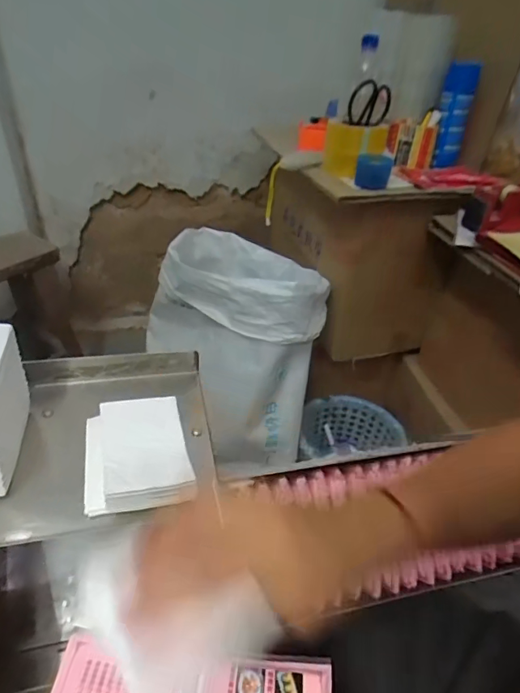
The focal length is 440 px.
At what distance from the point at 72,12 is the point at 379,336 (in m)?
1.026

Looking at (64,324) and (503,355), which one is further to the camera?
(64,324)

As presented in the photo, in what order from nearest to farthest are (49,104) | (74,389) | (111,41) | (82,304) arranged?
(74,389), (111,41), (49,104), (82,304)

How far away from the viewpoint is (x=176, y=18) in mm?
794

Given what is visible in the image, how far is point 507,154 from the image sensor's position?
896mm

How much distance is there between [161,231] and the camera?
1.538 meters

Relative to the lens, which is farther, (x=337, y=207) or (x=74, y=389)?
(x=337, y=207)

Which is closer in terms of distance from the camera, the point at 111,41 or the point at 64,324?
the point at 111,41

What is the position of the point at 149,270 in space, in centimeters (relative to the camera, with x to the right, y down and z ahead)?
(-40.9, -28.3, 164.4)

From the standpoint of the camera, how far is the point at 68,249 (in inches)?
60.20

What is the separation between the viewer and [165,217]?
150.1cm

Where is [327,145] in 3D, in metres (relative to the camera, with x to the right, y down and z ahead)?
(0.130, -0.390, 0.857)

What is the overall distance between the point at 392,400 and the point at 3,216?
1243 millimetres

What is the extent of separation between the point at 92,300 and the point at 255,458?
3.279 ft

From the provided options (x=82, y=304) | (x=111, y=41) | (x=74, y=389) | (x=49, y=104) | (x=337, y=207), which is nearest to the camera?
(x=74, y=389)

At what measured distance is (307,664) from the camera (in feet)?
0.856

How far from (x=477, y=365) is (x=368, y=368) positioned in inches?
11.17

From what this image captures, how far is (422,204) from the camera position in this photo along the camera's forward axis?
2.749 ft

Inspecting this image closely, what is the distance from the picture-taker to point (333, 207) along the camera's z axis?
2.790ft

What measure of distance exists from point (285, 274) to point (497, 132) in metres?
0.550

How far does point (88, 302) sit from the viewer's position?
1620mm

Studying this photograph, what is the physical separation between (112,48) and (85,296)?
0.812 metres

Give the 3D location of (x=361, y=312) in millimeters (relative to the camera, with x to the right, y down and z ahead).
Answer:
(232, -77, 1014)
